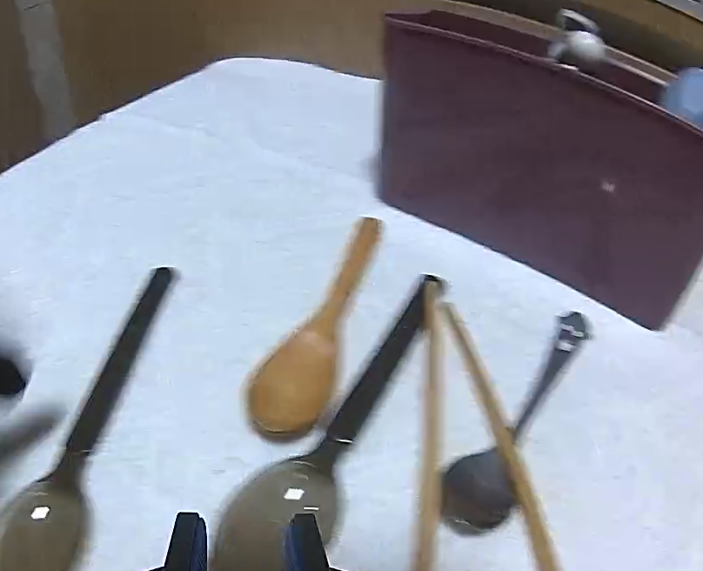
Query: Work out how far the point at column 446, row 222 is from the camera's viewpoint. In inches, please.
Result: 11.2 inches.
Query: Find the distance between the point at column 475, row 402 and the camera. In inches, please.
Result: 7.8 inches.
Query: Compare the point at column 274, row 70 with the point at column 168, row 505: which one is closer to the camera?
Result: The point at column 168, row 505.
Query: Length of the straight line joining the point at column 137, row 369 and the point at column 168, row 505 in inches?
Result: 2.4 inches.
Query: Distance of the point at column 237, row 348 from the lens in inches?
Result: 8.2 inches.
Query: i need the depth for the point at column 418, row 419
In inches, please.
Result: 7.4 inches.
